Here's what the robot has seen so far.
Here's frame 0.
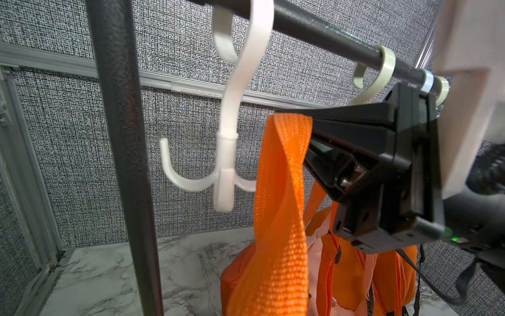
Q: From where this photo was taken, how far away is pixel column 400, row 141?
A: 0.099 m
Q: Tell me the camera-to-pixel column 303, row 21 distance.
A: 0.120 m
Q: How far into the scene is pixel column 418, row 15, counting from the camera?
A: 0.654 m
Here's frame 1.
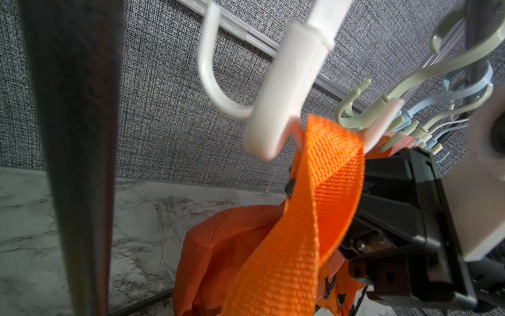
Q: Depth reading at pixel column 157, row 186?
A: 0.597 m
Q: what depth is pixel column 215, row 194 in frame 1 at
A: 0.679 m
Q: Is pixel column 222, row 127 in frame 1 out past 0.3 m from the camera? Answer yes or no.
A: Yes
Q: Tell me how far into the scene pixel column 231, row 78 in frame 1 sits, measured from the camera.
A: 0.542 m
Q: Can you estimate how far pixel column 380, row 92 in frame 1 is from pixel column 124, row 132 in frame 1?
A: 0.892 m
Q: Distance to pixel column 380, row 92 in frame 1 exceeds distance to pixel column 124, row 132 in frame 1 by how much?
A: 0.201 m
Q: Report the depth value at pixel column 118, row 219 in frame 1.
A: 0.476 m
